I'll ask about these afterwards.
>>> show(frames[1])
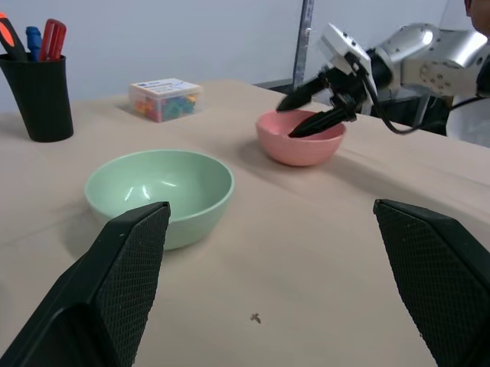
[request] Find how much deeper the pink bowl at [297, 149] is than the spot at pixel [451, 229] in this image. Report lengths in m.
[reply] By about 0.333 m.
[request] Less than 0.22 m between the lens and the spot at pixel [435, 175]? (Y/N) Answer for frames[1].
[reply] N
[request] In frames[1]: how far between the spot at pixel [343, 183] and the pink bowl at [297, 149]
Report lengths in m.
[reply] They're about 0.076 m apart.
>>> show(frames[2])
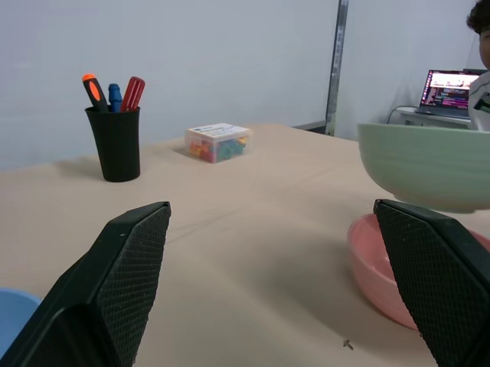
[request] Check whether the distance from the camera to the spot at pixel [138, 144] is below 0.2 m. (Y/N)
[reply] N
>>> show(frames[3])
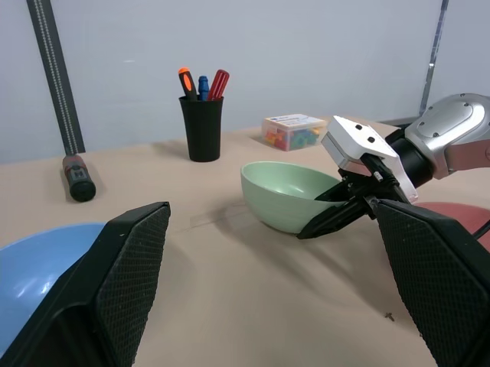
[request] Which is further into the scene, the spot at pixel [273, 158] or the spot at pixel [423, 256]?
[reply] It would be the spot at pixel [273, 158].
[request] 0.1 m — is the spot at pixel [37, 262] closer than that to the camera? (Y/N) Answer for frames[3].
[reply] N
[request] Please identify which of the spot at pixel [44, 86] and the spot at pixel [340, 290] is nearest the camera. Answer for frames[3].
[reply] That would be the spot at pixel [340, 290].
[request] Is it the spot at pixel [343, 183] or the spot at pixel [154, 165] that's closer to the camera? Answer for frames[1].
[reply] Should be the spot at pixel [154, 165].
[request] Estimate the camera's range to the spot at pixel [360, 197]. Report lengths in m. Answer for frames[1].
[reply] Its depth is about 0.379 m.
